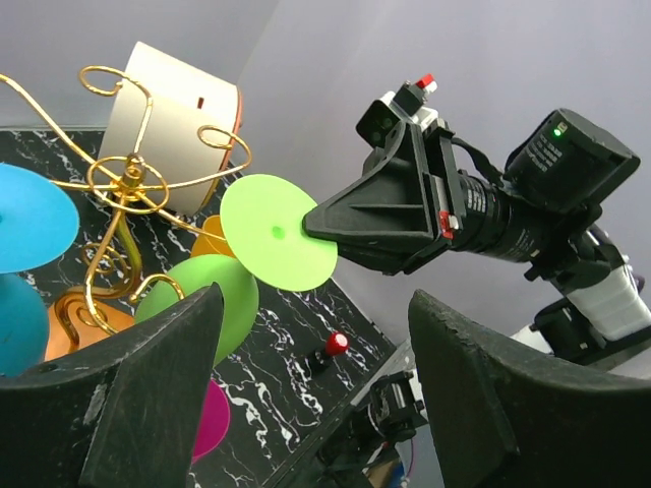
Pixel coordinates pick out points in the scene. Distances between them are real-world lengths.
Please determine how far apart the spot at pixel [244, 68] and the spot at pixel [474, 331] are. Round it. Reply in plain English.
~1.01 meters
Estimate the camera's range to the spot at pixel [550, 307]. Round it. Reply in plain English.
0.54 meters.
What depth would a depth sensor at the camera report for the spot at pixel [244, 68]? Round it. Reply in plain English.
Depth: 0.97 meters.
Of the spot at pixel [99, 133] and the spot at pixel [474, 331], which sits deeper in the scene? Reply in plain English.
the spot at pixel [99, 133]
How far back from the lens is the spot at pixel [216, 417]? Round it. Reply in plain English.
I'd estimate 0.38 meters.
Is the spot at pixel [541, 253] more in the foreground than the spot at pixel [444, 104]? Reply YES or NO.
YES
